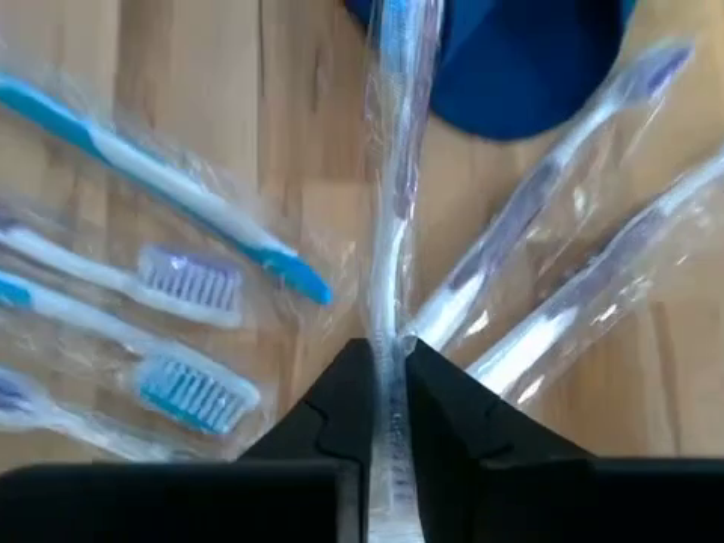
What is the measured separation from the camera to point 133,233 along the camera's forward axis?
13.8 centimetres

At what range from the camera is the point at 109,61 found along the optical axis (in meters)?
0.15

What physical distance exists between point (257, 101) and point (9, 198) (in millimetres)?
77

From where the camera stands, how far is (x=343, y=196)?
155 mm

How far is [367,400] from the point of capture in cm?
7.5

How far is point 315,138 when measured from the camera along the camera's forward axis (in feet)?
0.52

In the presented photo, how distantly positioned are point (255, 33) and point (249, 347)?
0.338 ft

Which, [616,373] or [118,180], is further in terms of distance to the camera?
[616,373]

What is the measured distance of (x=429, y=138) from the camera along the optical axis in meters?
0.17

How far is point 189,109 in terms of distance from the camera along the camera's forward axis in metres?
0.15

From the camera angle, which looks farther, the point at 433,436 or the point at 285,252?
the point at 285,252

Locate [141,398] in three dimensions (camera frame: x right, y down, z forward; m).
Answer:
(-0.059, 0.034, 0.128)

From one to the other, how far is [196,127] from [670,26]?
185 millimetres

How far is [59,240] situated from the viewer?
0.13m

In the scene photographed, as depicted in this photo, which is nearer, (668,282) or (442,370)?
(442,370)

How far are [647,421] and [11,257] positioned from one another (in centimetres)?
19.7

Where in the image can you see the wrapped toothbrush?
(388, 325)

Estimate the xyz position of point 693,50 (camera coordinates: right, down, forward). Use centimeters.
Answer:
(12.9, -8.6, 19.4)
